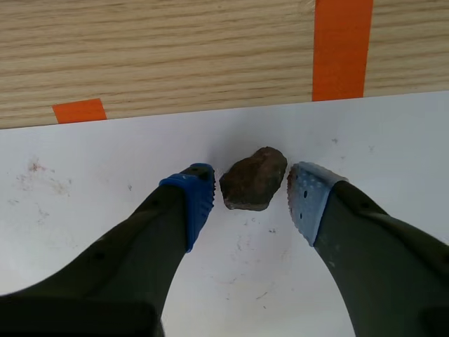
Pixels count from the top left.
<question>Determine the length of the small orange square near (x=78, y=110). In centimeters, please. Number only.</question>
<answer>2.0</answer>
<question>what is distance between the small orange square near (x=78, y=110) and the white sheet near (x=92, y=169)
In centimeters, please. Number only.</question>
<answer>2.5</answer>
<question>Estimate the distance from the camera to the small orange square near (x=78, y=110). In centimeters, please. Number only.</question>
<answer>10.9</answer>
